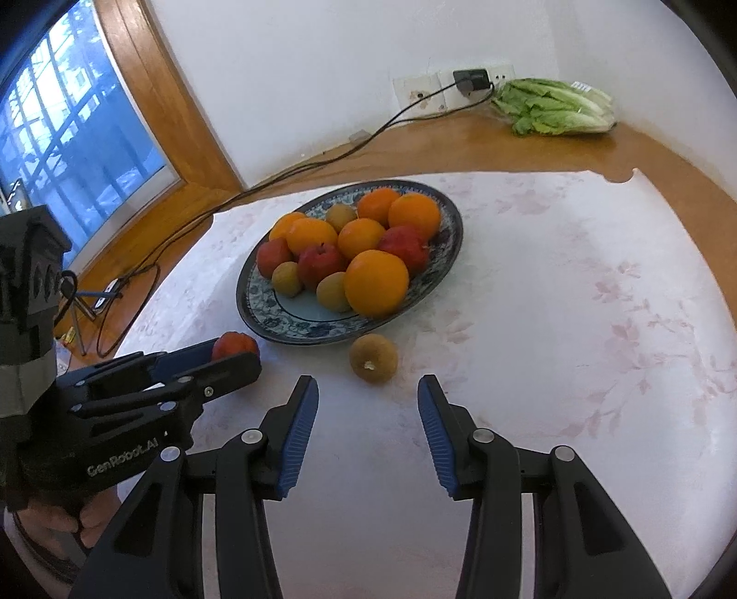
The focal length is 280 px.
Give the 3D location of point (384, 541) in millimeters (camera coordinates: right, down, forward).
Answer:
(7, 101, 93)

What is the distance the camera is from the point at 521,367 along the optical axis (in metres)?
0.124

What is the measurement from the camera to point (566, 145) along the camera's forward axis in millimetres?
263

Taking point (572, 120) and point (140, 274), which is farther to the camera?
point (140, 274)

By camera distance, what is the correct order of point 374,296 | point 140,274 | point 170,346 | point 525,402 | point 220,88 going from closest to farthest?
1. point 525,402
2. point 374,296
3. point 170,346
4. point 220,88
5. point 140,274

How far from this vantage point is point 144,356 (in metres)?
0.138

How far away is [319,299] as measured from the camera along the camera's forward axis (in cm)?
16.9

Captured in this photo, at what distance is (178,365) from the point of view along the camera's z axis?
14.5cm

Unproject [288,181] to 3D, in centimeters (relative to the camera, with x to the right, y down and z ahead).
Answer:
(-13.2, -20.8, 41.8)

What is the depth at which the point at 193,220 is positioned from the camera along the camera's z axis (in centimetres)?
46.0

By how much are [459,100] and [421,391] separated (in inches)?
21.92

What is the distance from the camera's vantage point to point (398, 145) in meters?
0.376

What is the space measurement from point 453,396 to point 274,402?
0.101 meters

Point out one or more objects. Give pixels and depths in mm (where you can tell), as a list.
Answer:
- white floral cloth (553, 322): 131 mm
- window (68, 138)
- loose brown fruit (372, 357): 134 mm
- blue patterned plate (294, 330): 174 mm
- bagged lettuce (553, 108): 265 mm

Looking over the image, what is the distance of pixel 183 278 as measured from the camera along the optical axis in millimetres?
304

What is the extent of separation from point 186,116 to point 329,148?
280mm

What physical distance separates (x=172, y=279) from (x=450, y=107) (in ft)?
1.830

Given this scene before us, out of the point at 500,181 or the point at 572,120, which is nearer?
the point at 500,181
